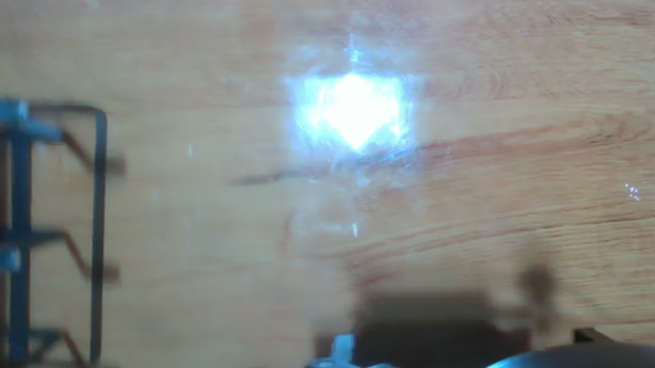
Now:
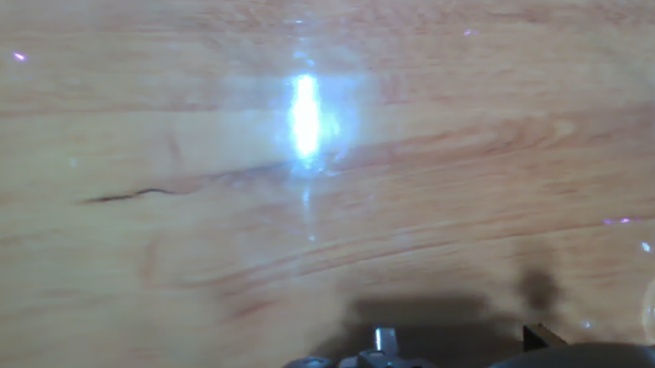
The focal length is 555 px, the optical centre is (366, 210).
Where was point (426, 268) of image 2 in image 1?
[529, 250]
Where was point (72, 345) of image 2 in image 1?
[216, 308]
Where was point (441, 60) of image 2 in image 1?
[547, 60]
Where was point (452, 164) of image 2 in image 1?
[555, 155]
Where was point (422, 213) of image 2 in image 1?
[527, 199]
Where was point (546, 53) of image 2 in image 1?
[646, 53]
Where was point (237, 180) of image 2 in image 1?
[360, 167]
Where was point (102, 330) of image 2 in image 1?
[242, 296]
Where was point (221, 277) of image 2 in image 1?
[344, 253]
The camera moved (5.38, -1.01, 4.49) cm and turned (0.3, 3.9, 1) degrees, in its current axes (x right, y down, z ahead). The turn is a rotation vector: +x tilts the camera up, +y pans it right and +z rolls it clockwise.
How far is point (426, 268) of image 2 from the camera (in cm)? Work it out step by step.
Same point in image 1: (529, 250)
Lens distortion: small
Without the rotation = (529, 250) rotated by (-0.3, -3.9, -1) degrees = (489, 250)
Shift in x = 489 - 426 = 63 px
Pixels from centre = 489 - 366 = 123 px
Depth = (focal length * move right - pixels from centre * move ahead) / shift = (555 * 5.38 - 123 * 4.49) / 63 = (2985.9 - 552.27) / 63 = 2433.63 / 63 = 38.6 cm
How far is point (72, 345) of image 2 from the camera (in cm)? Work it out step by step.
Same point in image 1: (216, 308)
Lens distortion: small
Without the rotation = (216, 308) rotated by (-0.3, -3.9, -1) degrees = (176, 316)
Shift in x = 176 - 72 = 104 px
Pixels from centre = 176 - 366 = -190 px
Depth = (focal length * move right - pixels from centre * move ahead) / shift = (555 * 5.38 - (-190) * 4.49) / 104 = (2985.9 - (-853.1)) / 104 = 3839 / 104 = 36.9 cm
